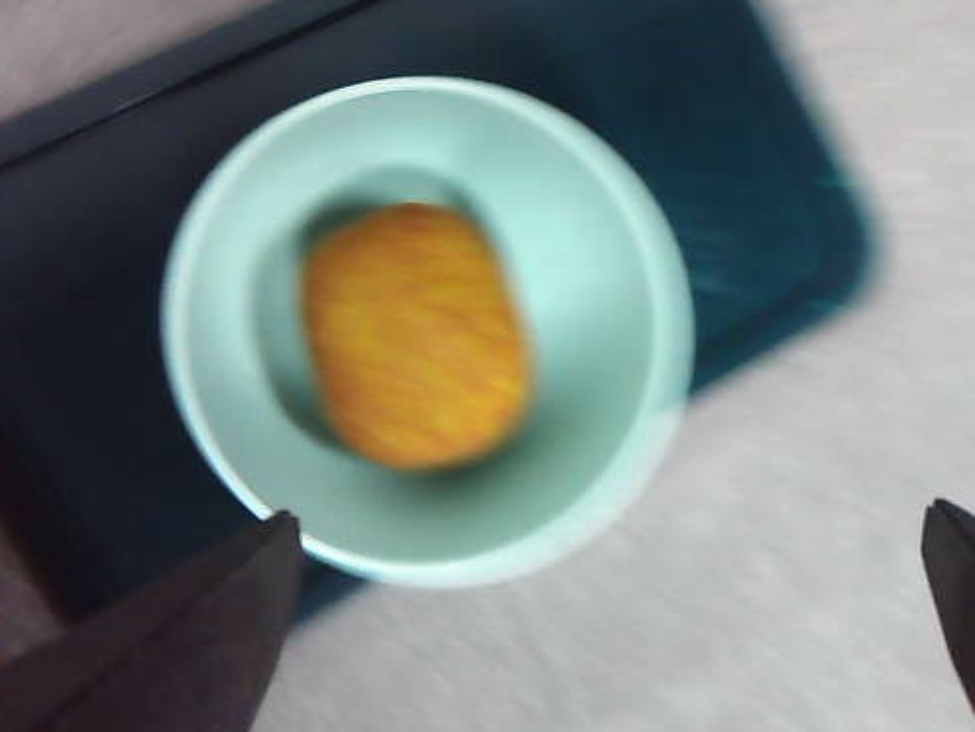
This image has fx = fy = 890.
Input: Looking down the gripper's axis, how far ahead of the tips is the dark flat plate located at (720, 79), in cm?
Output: The dark flat plate located at (720, 79): 19.2 centimeters.
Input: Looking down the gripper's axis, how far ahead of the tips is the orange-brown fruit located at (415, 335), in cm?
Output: The orange-brown fruit located at (415, 335): 10.5 centimeters.
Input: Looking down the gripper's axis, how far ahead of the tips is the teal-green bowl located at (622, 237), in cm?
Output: The teal-green bowl located at (622, 237): 12.0 centimeters.
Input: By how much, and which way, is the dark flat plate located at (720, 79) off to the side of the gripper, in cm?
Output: From here, 3.3 centimeters to the right.
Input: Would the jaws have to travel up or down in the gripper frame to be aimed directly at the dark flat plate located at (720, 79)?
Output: You'd move up.
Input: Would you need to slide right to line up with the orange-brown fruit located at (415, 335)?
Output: no
